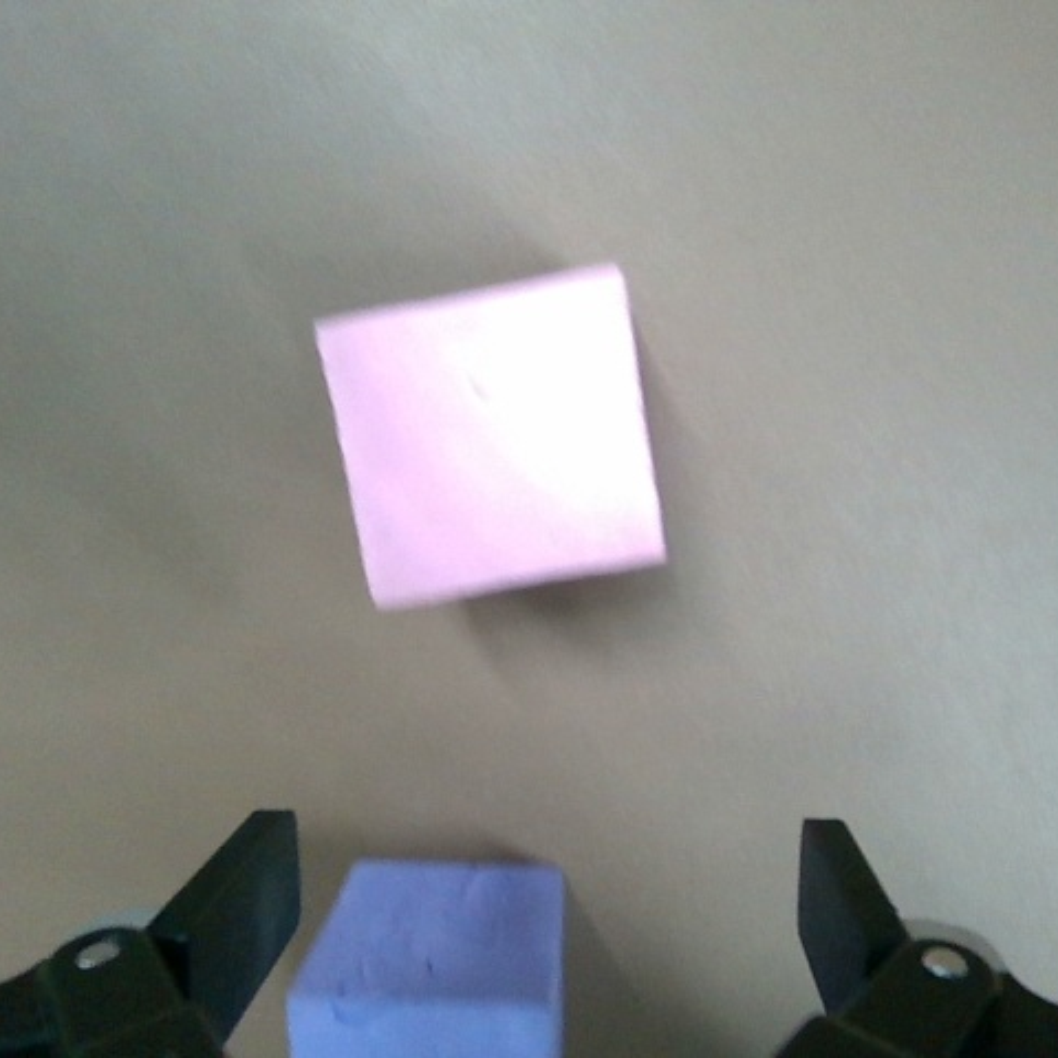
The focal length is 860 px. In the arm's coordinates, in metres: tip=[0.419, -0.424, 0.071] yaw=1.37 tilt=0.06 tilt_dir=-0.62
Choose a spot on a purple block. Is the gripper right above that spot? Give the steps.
Purple block: at (437, 957)
Going straight down, the gripper lands at: (575, 716)
Error right in the image ~ -0.034 m
Error up in the image ~ -0.050 m
Image right, in the arm's axes = (cos(yaw), sin(yaw)) = (cos(1.37), sin(1.37)) = (0.199, 0.980)
Image up, in the arm's axes = (-sin(yaw), cos(yaw)) = (-0.980, 0.199)
Move = error right * image right + error up * image up = -0.034 * (0.199, 0.980) + (-0.050) * (-0.980, 0.199) = (0.042, -0.043) m
New position = tip + move = (0.419, -0.424) + (0.042, -0.043) = (0.461, -0.467) m
Length of the move = sqrt(0.042**2 + (-0.043)**2) = 0.060 m
Lined up (within 0.02 m)? 0.060 >= 0.02, so no
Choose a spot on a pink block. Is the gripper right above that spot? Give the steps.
Pink block: at (488, 406)
Going straight down, the gripper lands at: (575, 716)
Error right in the image ~ -0.013 m
Error up in the image ~ 0.087 m
Image right, in the arm's axes = (cos(yaw), sin(yaw)) = (cos(1.37), sin(1.37)) = (0.199, 0.980)
Image up, in the arm's axes = (-sin(yaw), cos(yaw)) = (-0.980, 0.199)
Move = error right * image right + error up * image up = -0.013 * (0.199, 0.980) + 0.087 * (-0.980, 0.199) = (-0.088, 0.005) m
New position = tip + move = (0.419, -0.424) + (-0.088, 0.005) = (0.331, -0.419) m
Length of the move = sqrt((-0.088)**2 + 0.005**2) = 0.088 m
Lined up (within 0.02 m)? 0.088 >= 0.02, so no
